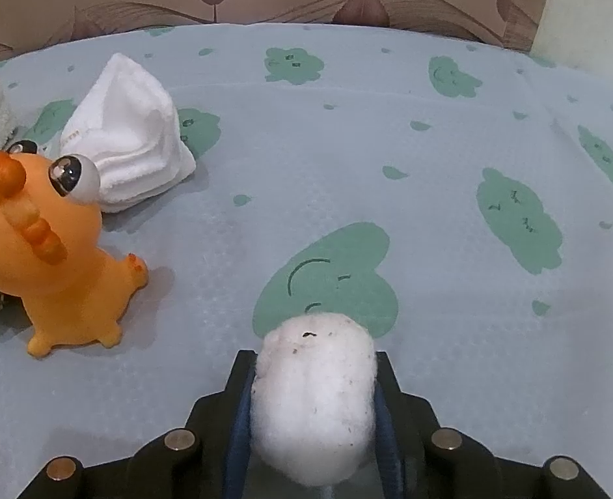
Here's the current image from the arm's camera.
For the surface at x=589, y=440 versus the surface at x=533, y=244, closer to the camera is the surface at x=589, y=440.
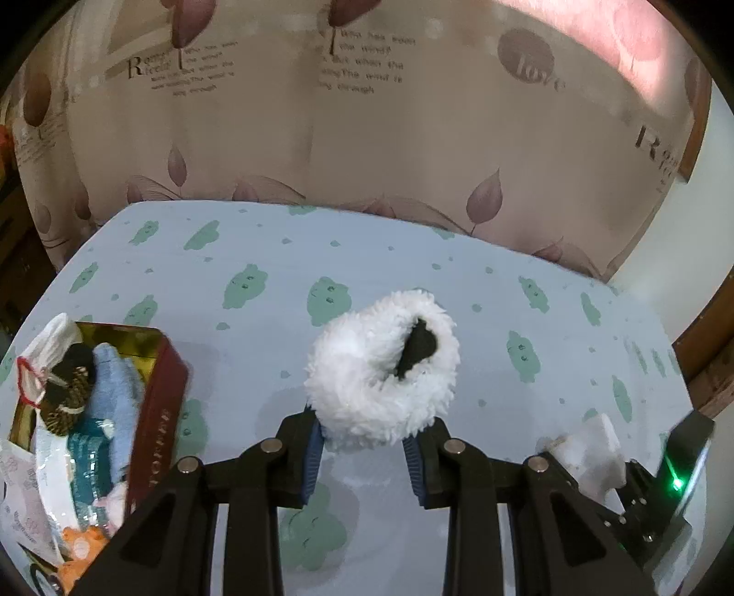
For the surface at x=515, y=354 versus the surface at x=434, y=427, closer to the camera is the surface at x=434, y=427.
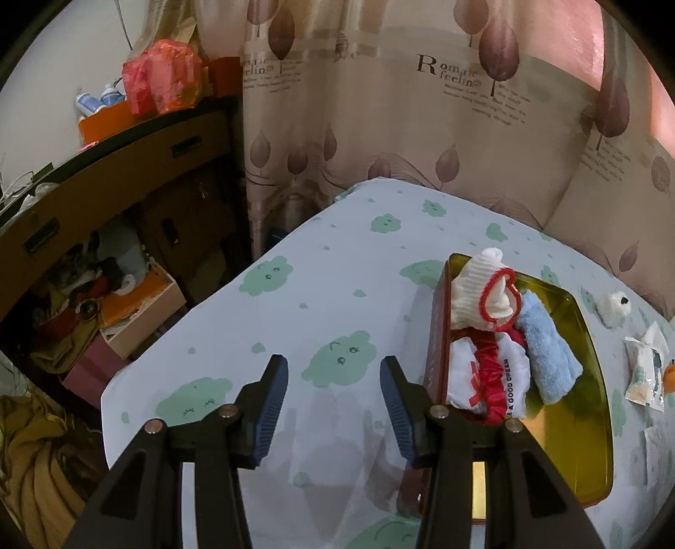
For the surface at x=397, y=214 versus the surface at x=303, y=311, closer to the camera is the surface at x=303, y=311.
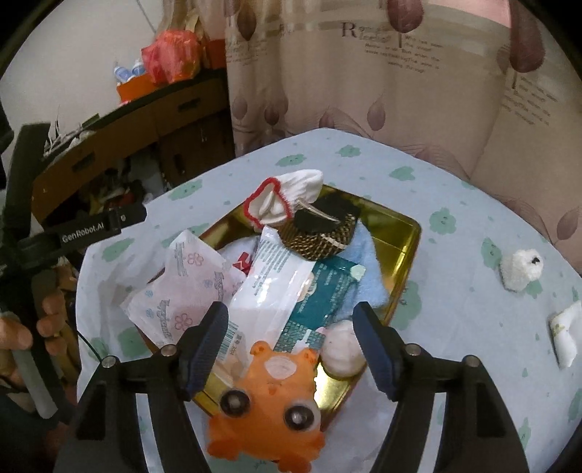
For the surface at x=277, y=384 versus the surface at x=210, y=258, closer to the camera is the surface at x=277, y=384.
